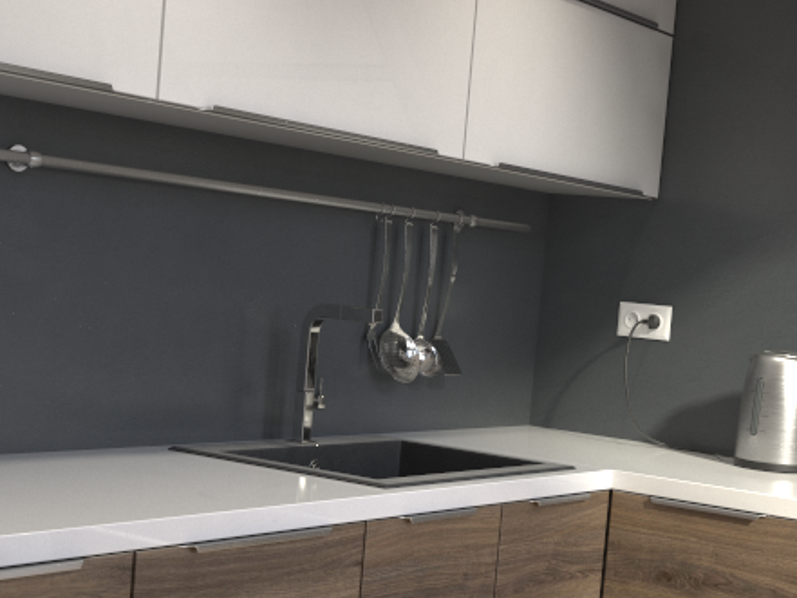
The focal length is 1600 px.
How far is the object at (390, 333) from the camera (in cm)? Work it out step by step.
Endpoints: (413, 219), (399, 382)
True size ~ 37.0 cm
Size in the image = sqrt((413 - 399)**2 + (382 - 219)**2) = 164 px
Depth = focal length * true size / size in the image = 1600 * 37.0 / 164 = 361.0 cm
